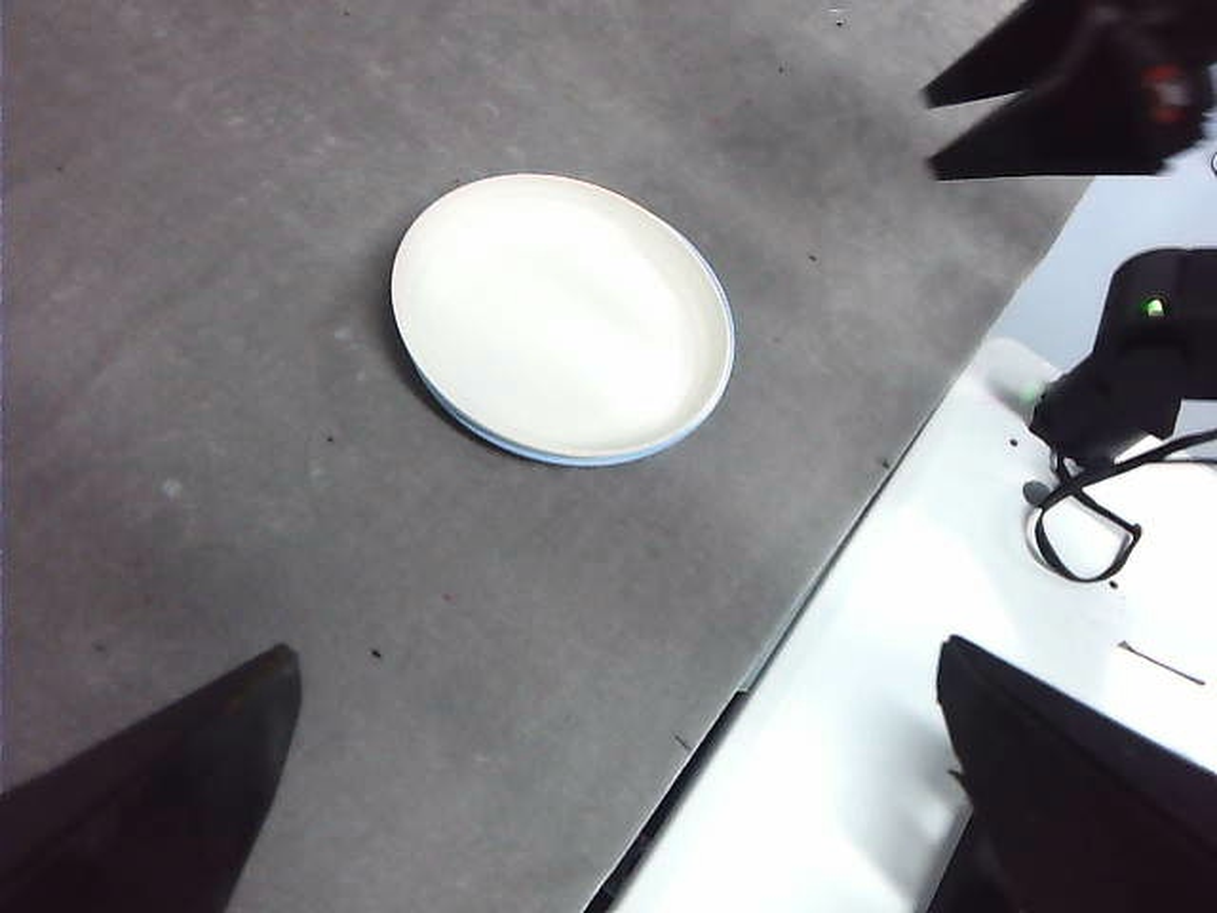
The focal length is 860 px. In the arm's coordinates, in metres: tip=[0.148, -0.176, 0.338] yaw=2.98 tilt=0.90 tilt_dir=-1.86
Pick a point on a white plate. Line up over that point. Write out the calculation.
White plate: at (561, 314)
Where the gripper would land: (517, 874)
Error right in the picture ≈ 0.009 m
Error up in the picture ≈ 0.312 m
Picture right, in the arm's axes = (cos(yaw), sin(yaw)) = (cos(2.98), sin(2.98)) = (-0.987, 0.161)
Picture up, in the arm's axes = (-sin(yaw), cos(yaw)) = (-0.161, -0.987)
Move = error right × picture right + error up × picture up = 0.009 × (-0.987, 0.161) + 0.312 × (-0.161, -0.987) = (-0.059, -0.306) m
Target = tip + move = (0.148, -0.176) + (-0.059, -0.306) = (0.089, -0.482) m
Distance to move = √((-0.059)² + (-0.306)²) = 0.312 m
Lined up to begin with (within 0.02 m)? 0.312 ≥ 0.02, so no
